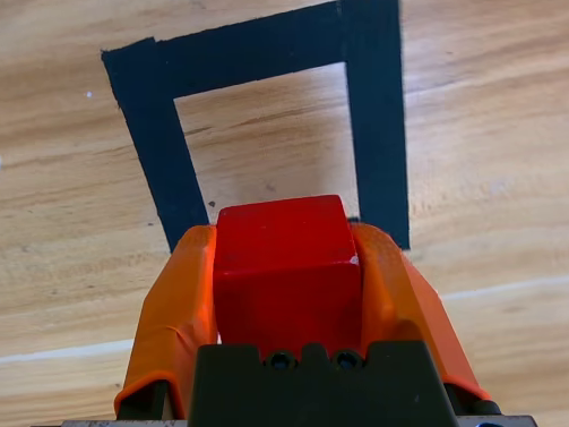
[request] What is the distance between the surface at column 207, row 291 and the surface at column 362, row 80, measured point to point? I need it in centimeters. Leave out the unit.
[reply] 9.7
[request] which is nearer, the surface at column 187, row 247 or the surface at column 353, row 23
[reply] surface at column 187, row 247
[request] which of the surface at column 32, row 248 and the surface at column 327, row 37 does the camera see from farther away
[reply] surface at column 32, row 248
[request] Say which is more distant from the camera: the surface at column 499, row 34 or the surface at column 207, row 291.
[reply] surface at column 499, row 34
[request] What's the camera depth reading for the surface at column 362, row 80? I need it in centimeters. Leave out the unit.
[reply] 16.1
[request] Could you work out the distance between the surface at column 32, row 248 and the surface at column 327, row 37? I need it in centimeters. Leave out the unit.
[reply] 15.0
